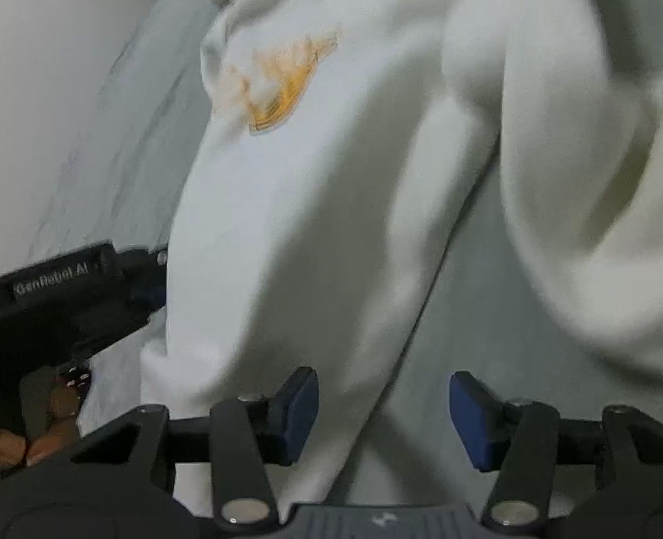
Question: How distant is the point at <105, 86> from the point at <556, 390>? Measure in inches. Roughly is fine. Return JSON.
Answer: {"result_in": 49}

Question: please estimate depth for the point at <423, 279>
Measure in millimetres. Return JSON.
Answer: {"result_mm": 166}

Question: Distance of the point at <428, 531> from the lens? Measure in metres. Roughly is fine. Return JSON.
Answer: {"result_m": 0.05}

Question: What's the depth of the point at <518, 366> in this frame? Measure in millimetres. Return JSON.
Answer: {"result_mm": 135}

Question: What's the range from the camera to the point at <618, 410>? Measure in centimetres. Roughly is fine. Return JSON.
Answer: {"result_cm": 8}

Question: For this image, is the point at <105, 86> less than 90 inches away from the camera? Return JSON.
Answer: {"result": true}

